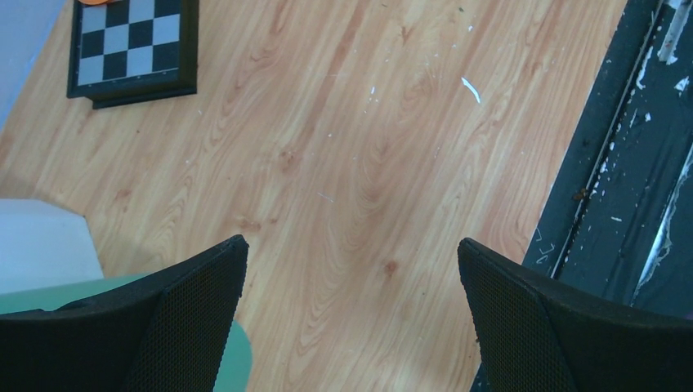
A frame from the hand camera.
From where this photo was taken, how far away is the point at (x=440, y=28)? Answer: 15.5 inches
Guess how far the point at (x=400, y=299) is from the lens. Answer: 14.2 inches
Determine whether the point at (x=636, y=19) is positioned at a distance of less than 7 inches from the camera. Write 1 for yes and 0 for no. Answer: 0
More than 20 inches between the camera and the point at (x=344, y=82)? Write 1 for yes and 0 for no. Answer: 0
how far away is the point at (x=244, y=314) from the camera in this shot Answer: 15.4 inches
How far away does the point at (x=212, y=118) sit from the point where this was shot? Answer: 17.2 inches
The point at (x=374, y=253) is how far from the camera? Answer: 14.7 inches
